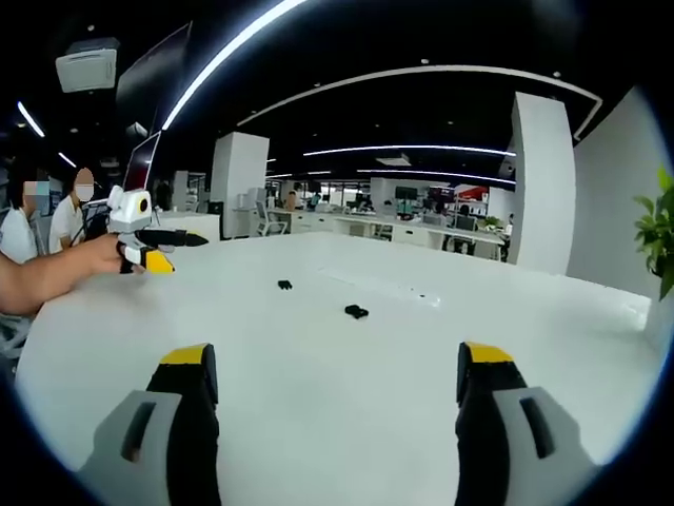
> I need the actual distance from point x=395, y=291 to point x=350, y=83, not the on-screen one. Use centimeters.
About 325.7 centimeters.
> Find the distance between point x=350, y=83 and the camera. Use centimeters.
About 251.1 centimeters.
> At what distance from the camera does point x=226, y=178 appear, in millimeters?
About 4333 millimeters.
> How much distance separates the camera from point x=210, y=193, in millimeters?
About 4865 millimeters.
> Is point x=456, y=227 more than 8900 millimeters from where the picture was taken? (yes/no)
No.
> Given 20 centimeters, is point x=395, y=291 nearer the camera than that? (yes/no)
No.
